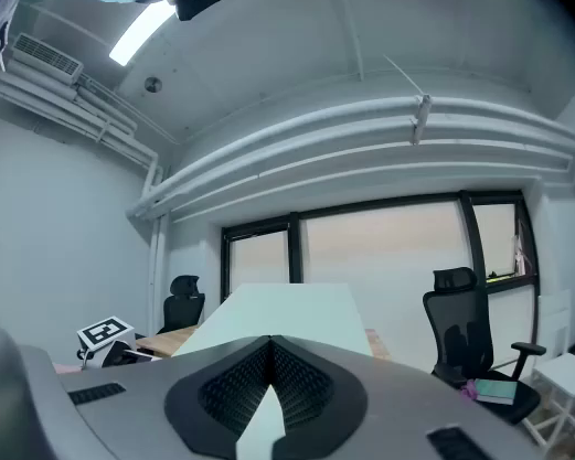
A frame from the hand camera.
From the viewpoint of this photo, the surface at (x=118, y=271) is 1333 millimetres away.
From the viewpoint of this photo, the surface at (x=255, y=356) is 77 millimetres away.
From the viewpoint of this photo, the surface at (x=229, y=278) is 1735 millimetres away.
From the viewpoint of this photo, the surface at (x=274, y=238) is 1687 millimetres away.
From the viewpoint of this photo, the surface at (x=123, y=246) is 1453 millimetres away.
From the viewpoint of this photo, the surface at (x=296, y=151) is 1133 millimetres away.
